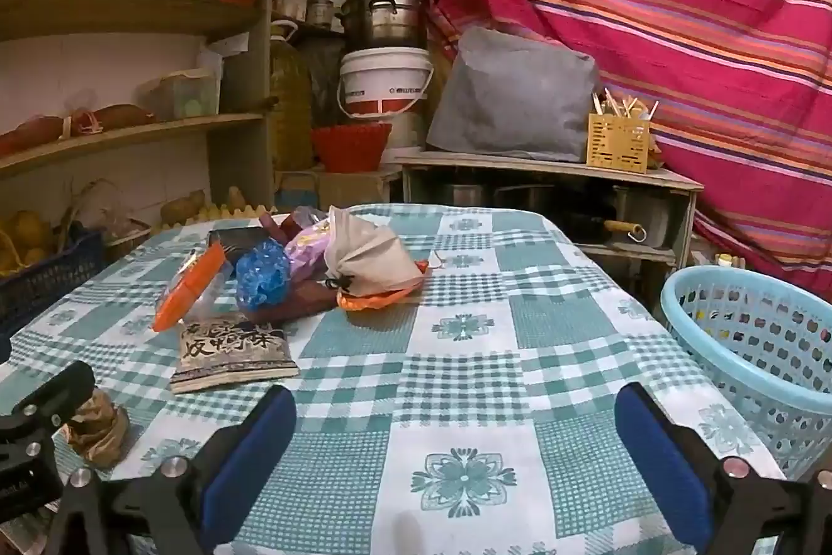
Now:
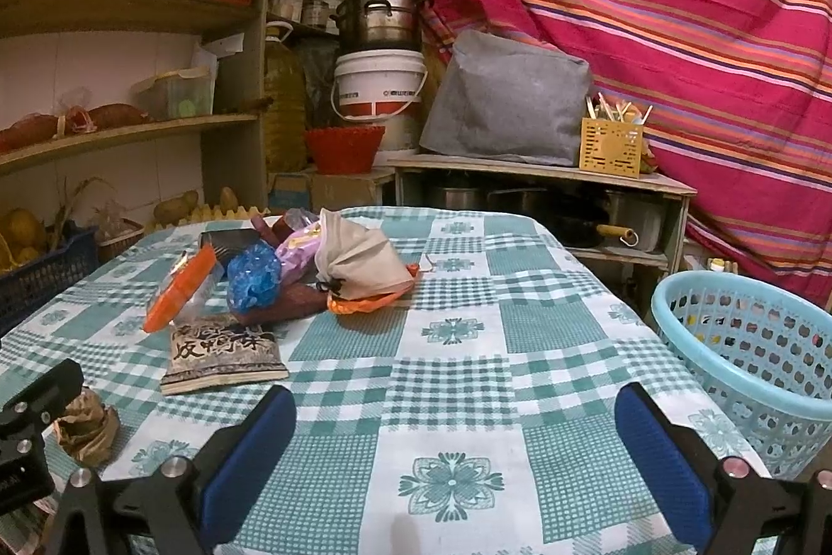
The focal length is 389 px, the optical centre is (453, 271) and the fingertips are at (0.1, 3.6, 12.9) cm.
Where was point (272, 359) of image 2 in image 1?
[282, 356]
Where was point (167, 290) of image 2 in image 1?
[175, 288]
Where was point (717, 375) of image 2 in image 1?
[726, 369]
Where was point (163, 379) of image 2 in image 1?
[173, 377]
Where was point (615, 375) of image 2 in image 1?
[625, 370]
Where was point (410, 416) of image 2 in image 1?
[421, 412]
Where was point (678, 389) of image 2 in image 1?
[688, 384]
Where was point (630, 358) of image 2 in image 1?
[641, 352]
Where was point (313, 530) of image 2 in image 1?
[325, 527]
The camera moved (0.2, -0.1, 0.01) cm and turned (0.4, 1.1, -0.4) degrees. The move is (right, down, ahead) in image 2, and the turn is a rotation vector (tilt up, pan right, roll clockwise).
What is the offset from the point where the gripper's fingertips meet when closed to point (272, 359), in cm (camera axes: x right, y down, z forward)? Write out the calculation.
In image 1: (282, 356)
Lens distortion: too large to triangulate
Estimated depth ≈ 24.6 cm
Right of the camera ≈ -12.7 cm
Down from the camera ≈ 6.1 cm
Offset = (right, down, depth) − fingertips = (-12.7, 6.1, 24.6) − (0.1, 3.6, 12.9) = (-12.8, 2.5, 11.7) cm
Would the fingertips close on that exact spot? no
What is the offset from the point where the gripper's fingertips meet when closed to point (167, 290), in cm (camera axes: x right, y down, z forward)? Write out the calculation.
In image 1: (175, 288)
Lens distortion: too large to triangulate
Estimated depth ≈ 23.6 cm
Right of the camera ≈ -21.8 cm
Down from the camera ≈ 1.4 cm
Offset = (right, down, depth) − fingertips = (-21.8, 1.4, 23.6) − (0.1, 3.6, 12.9) = (-21.9, -2.2, 10.7) cm
Would the fingertips close on that exact spot? no
